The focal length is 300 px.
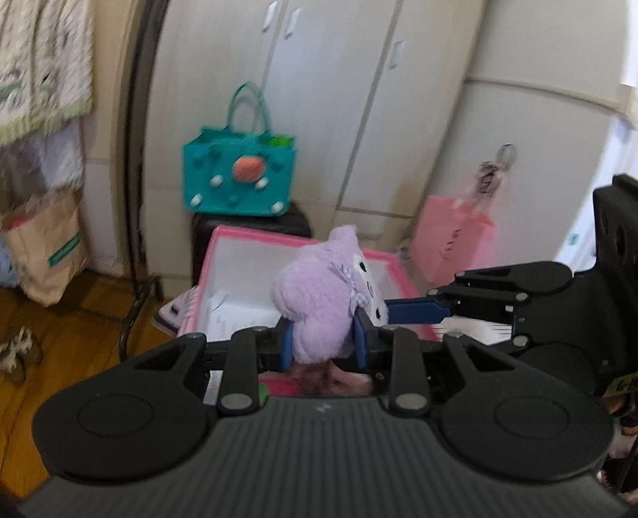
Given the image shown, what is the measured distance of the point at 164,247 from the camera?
100.2 centimetres

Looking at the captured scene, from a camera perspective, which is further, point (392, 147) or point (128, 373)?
point (392, 147)

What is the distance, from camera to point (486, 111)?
85.7 cm

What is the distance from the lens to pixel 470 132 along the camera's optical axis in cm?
94.0

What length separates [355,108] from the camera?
91.2cm

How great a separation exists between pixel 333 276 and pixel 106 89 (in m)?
1.106

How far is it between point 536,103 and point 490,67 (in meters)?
0.300

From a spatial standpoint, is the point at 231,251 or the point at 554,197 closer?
the point at 231,251

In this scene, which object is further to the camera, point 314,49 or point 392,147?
point 392,147

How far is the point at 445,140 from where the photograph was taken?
107.0cm

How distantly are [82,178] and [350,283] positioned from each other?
1.207 m

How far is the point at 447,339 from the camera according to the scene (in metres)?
0.094

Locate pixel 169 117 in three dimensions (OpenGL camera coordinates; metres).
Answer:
(-0.472, 0.396, -0.768)

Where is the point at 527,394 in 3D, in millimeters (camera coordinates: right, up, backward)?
(50, -36, -53)

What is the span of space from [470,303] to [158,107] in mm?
945

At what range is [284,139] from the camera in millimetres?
844

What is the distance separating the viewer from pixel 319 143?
37.46 inches

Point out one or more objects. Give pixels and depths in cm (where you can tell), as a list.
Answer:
- box [247, 235]: 30.3 cm
- pink cloth [334, 379]: 23.7 cm
- teal tote bag [239, 179]: 73.3 cm
- brown paper bag [48, 243]
- pink paper bag [450, 243]: 88.4 cm
